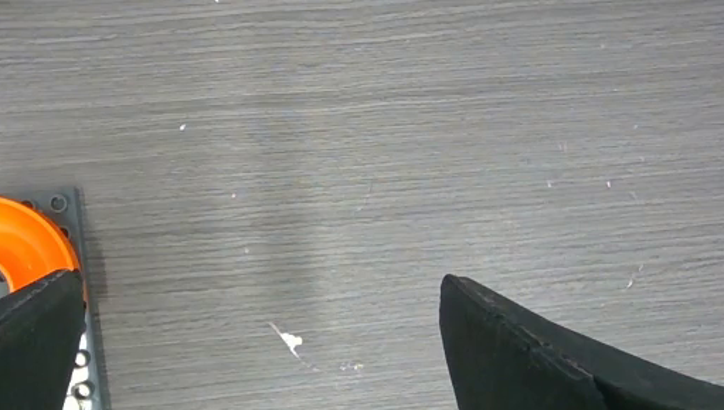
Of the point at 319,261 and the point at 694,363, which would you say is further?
the point at 694,363

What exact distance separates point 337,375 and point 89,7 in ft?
0.780

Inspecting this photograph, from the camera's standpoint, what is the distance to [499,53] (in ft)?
1.167

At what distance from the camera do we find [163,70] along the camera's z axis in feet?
1.042

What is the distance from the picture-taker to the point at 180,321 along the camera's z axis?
1.024 feet

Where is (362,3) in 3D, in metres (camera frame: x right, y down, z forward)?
(-0.001, -0.111, 0.342)

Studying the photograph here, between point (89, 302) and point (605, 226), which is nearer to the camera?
point (89, 302)

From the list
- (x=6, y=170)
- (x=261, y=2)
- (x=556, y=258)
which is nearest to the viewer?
(x=6, y=170)

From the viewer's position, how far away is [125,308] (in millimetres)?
307

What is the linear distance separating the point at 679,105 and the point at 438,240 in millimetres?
160

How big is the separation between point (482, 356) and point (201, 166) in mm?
228

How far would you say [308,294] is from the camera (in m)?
0.327

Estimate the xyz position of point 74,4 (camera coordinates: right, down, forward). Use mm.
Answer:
(-154, -108, 310)

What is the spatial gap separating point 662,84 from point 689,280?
0.111 meters

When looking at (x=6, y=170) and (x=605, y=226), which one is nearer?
(x=6, y=170)

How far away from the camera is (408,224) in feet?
1.115

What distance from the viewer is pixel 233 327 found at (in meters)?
0.318

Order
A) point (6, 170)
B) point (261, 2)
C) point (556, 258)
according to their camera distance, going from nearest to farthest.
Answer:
point (6, 170) < point (261, 2) < point (556, 258)

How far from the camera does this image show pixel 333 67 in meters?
0.336

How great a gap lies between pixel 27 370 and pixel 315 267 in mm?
225

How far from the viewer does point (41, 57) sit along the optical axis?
1.000ft

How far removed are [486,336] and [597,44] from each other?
0.957 ft

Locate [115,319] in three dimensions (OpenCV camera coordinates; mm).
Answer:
(-129, 60, 305)
